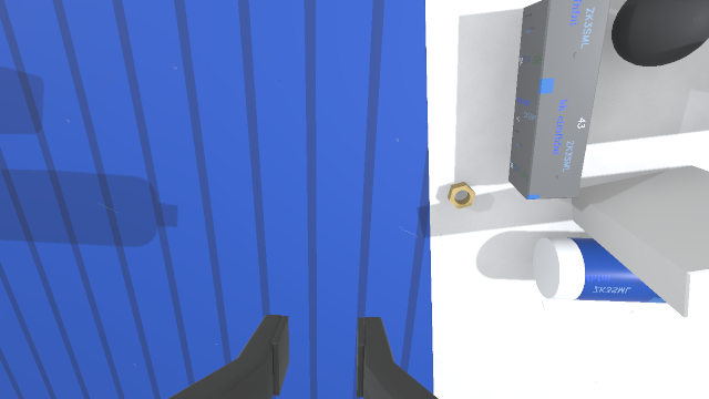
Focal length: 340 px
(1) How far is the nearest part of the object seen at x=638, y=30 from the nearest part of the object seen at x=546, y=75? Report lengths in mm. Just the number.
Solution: 14
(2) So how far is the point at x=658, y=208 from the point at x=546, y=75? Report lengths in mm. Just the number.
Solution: 99
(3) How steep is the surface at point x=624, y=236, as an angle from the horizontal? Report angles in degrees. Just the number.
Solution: 90
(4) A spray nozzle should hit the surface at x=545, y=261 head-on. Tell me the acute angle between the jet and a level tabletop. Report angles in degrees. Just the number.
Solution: 0
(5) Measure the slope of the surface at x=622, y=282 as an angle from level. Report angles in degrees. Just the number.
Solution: 11
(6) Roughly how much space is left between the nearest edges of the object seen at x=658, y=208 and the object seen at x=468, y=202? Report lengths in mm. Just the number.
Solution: 66
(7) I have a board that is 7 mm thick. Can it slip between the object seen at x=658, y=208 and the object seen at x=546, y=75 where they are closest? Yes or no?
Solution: Yes.
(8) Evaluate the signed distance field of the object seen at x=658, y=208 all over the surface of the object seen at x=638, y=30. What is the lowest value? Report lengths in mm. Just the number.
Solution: 73
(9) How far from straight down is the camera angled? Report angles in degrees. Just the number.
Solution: 23
